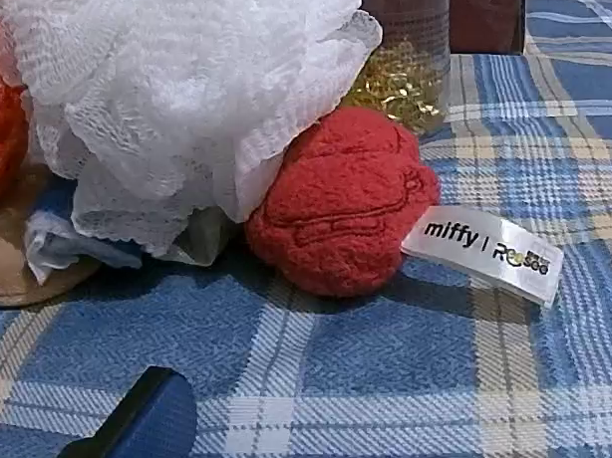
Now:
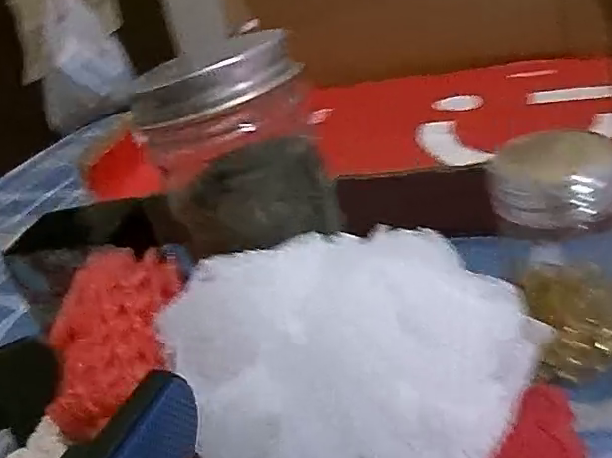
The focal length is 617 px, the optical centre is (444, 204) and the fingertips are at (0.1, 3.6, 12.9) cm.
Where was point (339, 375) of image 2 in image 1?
out of view
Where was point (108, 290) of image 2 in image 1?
out of view
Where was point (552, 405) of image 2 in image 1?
[380, 114]
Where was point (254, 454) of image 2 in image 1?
[95, 60]
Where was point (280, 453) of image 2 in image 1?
[124, 54]
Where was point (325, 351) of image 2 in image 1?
out of view
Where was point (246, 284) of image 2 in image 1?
out of view
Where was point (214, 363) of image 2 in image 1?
out of view
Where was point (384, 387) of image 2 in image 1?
[237, 2]
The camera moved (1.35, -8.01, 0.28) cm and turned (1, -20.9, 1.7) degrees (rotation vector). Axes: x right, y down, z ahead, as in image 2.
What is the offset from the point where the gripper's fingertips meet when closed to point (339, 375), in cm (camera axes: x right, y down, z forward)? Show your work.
In image 1: out of view, so can't triangulate
Depth by eye ≈ 12.2 cm
Right of the camera ≈ -2.2 cm
Down from the camera ≈ 3.5 cm
Offset = (right, down, depth) - fingertips = (-2.2, 3.5, 12.2) - (0.1, 3.6, 12.9) = (-2.3, -0.1, -0.7) cm
Between the fingers? maybe
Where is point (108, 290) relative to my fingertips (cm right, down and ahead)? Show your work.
In image 1: out of view, so can't triangulate
Depth by eye ≈ 17.8 cm
Right of the camera ≈ -11.0 cm
Down from the camera ≈ 2.8 cm
Offset = (right, down, depth) - fingertips = (-11.0, 2.8, 17.8) - (0.1, 3.6, 12.9) = (-11.1, -0.8, 4.9) cm
Between the fingers? no
